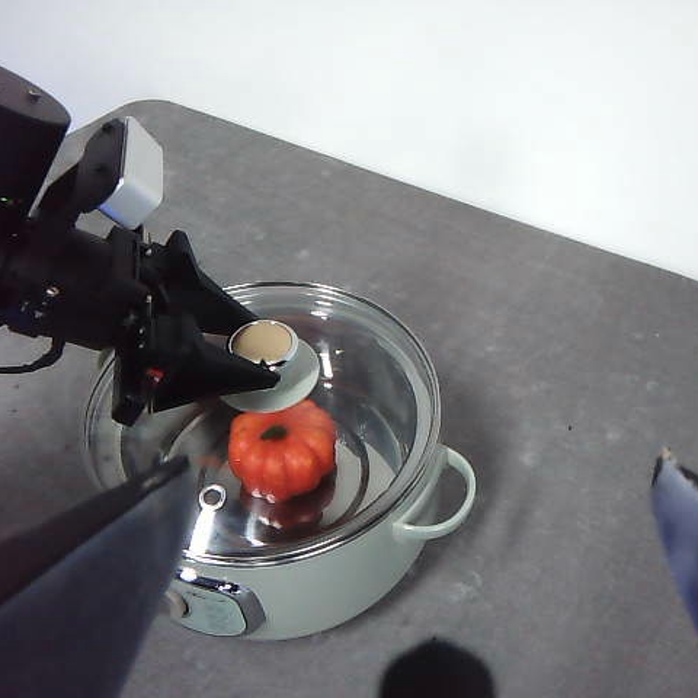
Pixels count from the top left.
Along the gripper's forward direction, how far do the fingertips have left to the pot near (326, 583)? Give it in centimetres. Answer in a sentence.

In the pointing direction, the distance still to close between the jaws and the pot near (326, 583) is 22 centimetres.

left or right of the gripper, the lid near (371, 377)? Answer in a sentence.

With the gripper as reference, the lid near (371, 377) sits to the left.

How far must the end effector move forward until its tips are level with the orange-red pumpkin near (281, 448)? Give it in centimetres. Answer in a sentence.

Projected onto the approach axis, the distance from the fingertips to the orange-red pumpkin near (281, 448) comes to 30 centimetres.

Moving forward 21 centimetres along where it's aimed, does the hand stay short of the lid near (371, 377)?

yes

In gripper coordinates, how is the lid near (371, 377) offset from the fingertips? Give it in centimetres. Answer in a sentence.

The fingertips will meet the lid near (371, 377) after a gripper-frame move of 4 centimetres to the left, 15 centimetres down and 38 centimetres forward.

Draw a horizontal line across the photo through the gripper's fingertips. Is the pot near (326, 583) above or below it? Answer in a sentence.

In the photo, the pot near (326, 583) is below the gripper's fingertips.

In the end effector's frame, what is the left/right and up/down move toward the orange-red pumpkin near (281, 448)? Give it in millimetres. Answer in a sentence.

The alignment correction needed for the orange-red pumpkin near (281, 448) in the gripper's own frame is 103 millimetres to the left and 166 millimetres down.

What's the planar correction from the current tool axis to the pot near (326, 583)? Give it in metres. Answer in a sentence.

Aligning the claw with the pot near (326, 583) in gripper coordinates takes 0.06 metres to the left and 0.22 metres down.

